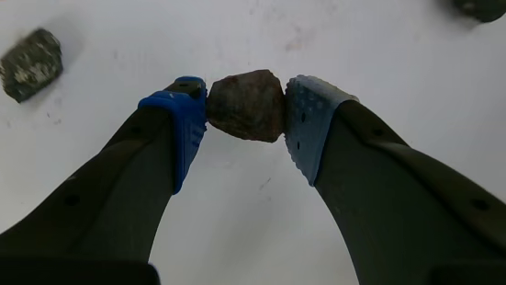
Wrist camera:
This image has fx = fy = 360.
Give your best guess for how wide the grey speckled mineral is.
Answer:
20 millimeters
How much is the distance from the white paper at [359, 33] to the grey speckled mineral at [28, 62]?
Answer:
133 millimeters
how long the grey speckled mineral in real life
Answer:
28 millimeters
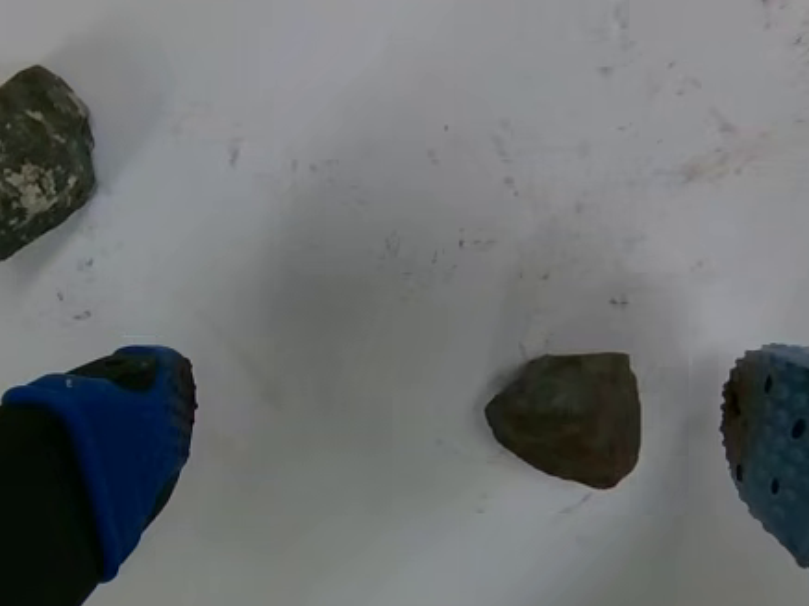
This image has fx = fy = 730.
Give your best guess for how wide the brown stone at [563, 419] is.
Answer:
25 millimeters
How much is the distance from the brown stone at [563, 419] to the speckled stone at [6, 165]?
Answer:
89 millimeters
